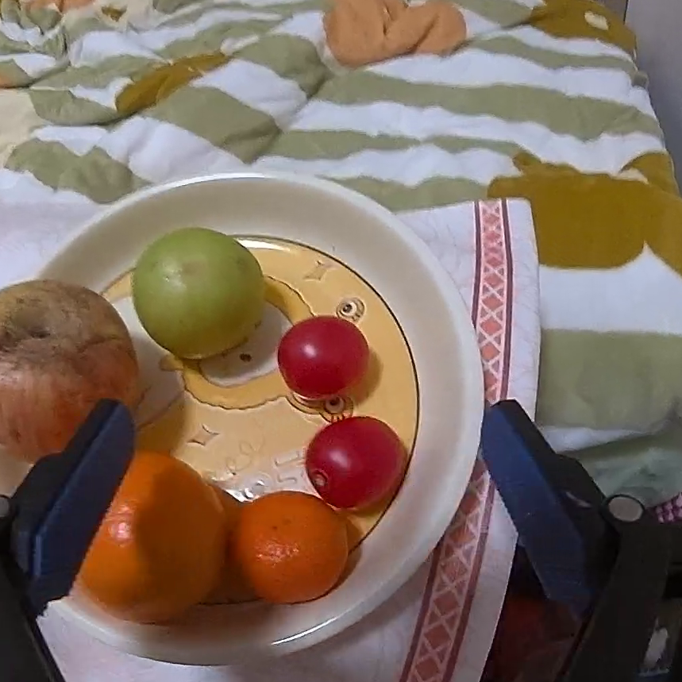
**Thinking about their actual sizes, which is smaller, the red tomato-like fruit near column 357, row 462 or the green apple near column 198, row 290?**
The red tomato-like fruit

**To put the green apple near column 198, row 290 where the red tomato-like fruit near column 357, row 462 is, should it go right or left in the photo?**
Right

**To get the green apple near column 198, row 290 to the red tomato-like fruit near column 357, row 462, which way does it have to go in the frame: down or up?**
Down

